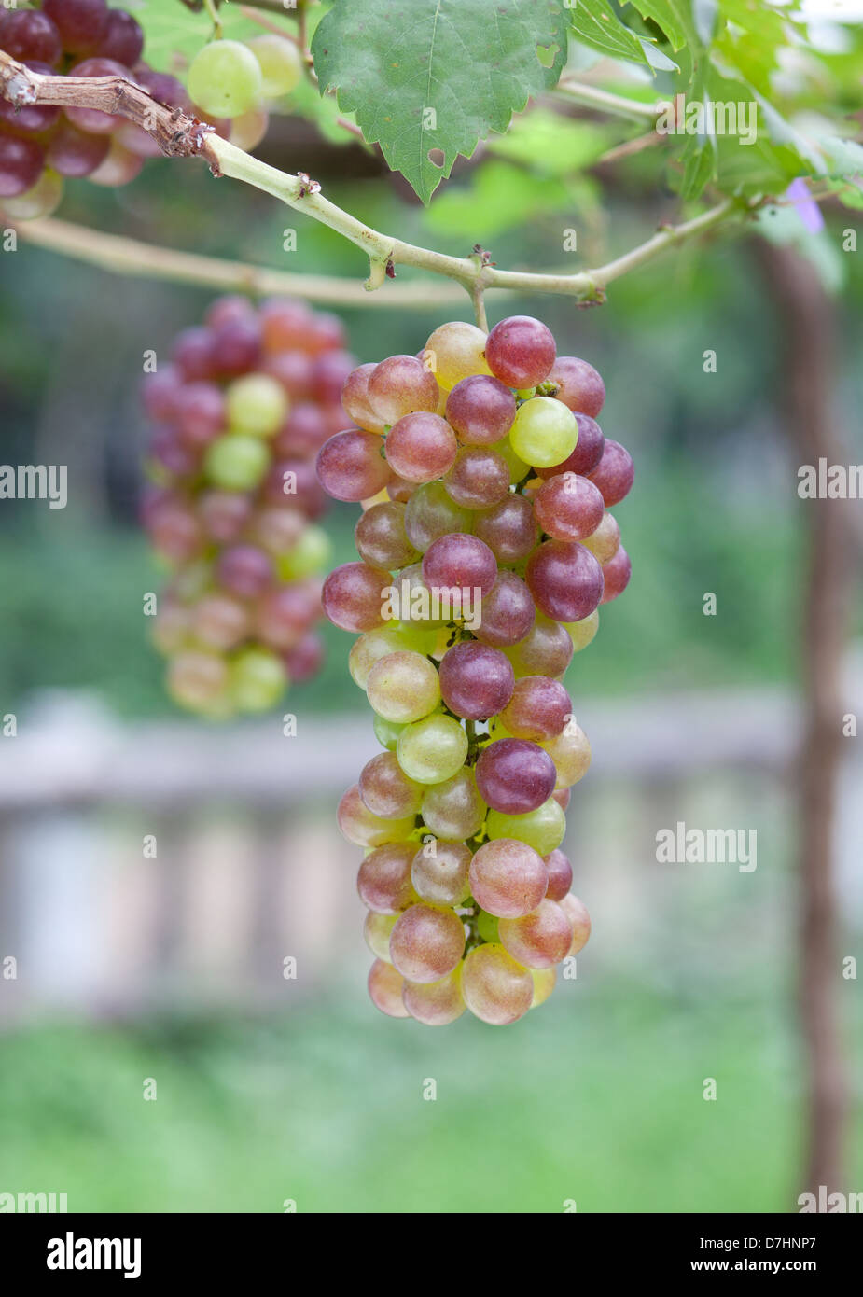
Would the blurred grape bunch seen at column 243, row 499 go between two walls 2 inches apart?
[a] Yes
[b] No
[b]
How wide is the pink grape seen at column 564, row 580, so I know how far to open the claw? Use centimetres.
1.9 centimetres
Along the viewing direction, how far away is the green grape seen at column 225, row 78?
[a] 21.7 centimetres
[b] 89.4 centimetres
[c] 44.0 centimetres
[c]
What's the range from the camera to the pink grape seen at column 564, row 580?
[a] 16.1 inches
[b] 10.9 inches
[a]
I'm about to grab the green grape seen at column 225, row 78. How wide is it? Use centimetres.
1.8 centimetres
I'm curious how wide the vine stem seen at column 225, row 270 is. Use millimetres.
9 millimetres
